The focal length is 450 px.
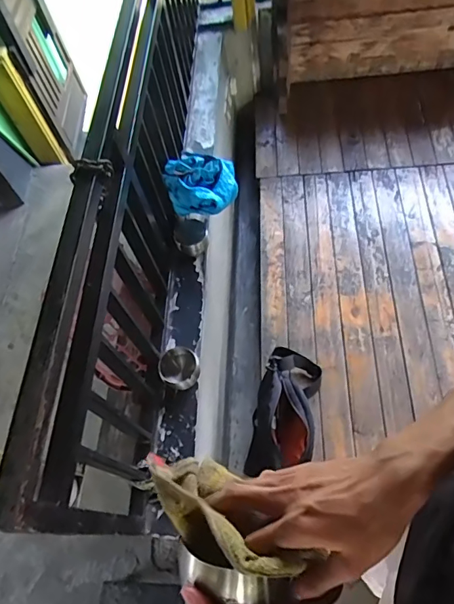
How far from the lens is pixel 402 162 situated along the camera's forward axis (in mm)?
1712

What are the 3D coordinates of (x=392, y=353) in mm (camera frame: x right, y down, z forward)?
(514, 160, 1406)

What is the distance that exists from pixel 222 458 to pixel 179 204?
2.565ft

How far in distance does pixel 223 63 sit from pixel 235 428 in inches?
51.68

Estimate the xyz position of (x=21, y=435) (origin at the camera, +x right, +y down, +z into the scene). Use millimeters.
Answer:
(-253, 165, 555)

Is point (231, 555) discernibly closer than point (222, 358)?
Yes

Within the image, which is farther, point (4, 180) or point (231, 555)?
point (4, 180)

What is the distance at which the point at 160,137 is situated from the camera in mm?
1163

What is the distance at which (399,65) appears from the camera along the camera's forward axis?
1.872m

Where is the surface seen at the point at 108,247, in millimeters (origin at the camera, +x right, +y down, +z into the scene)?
(-220, -102, 840)

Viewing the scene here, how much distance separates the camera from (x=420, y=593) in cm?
38.8

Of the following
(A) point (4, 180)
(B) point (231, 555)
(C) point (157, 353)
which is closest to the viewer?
(B) point (231, 555)

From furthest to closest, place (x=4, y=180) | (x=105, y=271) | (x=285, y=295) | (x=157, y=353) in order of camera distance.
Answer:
(x=4, y=180), (x=285, y=295), (x=157, y=353), (x=105, y=271)

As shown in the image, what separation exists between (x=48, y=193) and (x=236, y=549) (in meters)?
2.299

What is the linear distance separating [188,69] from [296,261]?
2.401 ft

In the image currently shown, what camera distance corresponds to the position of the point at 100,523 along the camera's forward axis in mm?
741

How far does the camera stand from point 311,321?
1435 mm

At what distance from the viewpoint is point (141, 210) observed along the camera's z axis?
40.51 inches

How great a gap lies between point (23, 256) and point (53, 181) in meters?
0.422

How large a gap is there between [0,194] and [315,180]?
1.651 meters

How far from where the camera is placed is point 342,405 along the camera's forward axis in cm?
133.1

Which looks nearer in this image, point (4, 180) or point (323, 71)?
point (323, 71)

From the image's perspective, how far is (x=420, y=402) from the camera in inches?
51.94
